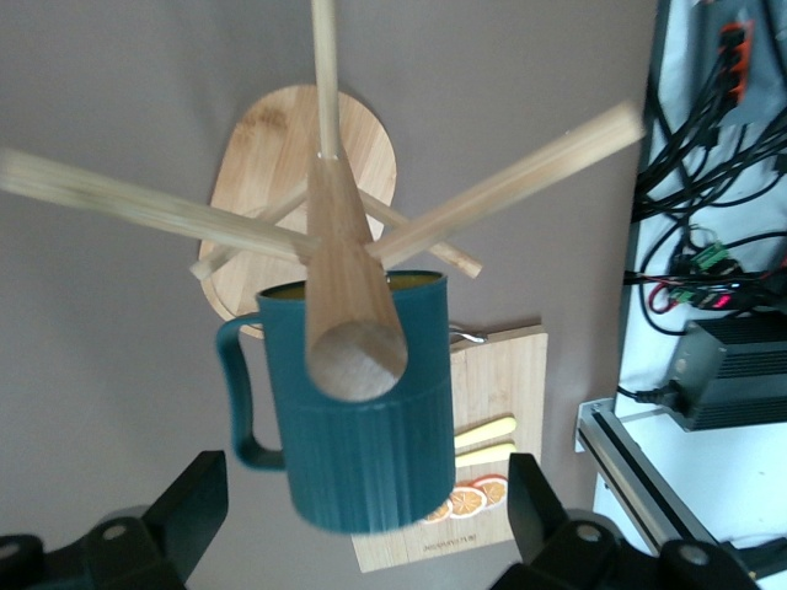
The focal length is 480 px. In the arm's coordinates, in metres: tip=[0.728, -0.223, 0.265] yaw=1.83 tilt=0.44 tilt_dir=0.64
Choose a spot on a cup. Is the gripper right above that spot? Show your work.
Cup: pixel (367, 464)
Spot straight below the gripper: (367, 477)
Error right in the picture: about 0.000 m
Error up in the picture: about 0.005 m
Picture right, in the arm's axes = (cos(yaw), sin(yaw)) = (cos(1.83), sin(1.83)) = (-0.256, 0.967)
Picture up, in the arm's axes = (-sin(yaw), cos(yaw)) = (-0.967, -0.256)
Move = error right * picture right + error up * picture up = 0.000 * (-0.256, 0.967) + 0.005 * (-0.967, -0.256) = (-0.005, -0.001) m
Target = tip + move = (0.728, -0.223) + (-0.005, -0.001) = (0.723, -0.224) m
Length of the move = sqrt((-0.005)^2 + (-0.001)^2) = 0.005 m
Lined up (within 0.02 m)? 0.005 < 0.02, so yes
